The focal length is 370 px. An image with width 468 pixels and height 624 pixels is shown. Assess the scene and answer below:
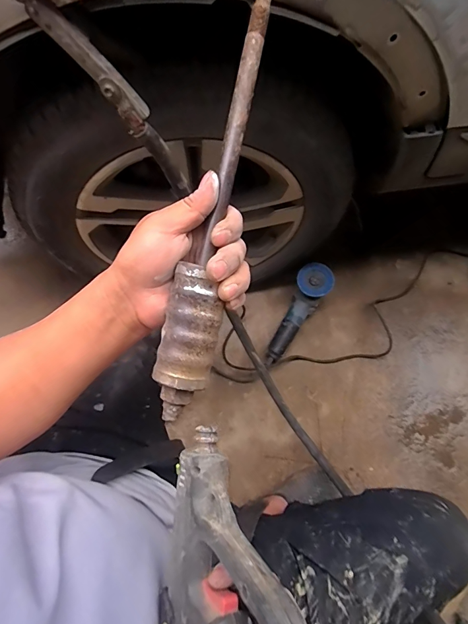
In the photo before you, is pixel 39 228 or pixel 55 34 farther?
pixel 39 228

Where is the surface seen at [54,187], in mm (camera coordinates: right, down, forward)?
(-311, -216, 656)

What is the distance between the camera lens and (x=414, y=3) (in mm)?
419

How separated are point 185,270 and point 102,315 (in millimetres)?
87

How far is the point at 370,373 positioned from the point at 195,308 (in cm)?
92.7

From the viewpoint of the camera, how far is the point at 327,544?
0.506 m

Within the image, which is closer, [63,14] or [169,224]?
[169,224]

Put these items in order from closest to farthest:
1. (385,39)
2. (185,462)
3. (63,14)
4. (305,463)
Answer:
(185,462) → (63,14) → (385,39) → (305,463)

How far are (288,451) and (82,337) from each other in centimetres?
80.5

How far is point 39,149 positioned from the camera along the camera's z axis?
580 mm

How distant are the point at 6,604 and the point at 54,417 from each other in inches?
7.13

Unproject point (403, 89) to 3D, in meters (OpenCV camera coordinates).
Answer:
(0.249, -0.326, 0.547)

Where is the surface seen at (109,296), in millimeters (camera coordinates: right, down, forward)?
(-106, -13, 322)

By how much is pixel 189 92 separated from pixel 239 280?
0.370 m

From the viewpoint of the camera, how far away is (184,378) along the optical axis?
0.307m

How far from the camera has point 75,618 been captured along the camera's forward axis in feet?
0.830

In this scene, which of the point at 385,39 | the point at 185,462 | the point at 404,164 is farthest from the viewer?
the point at 404,164

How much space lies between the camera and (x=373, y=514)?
0.534 metres

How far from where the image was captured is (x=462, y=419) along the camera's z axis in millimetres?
1039

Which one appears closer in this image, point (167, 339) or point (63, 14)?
point (167, 339)

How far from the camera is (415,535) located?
496mm

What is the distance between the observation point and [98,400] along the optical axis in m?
0.530

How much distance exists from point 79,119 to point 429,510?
743mm
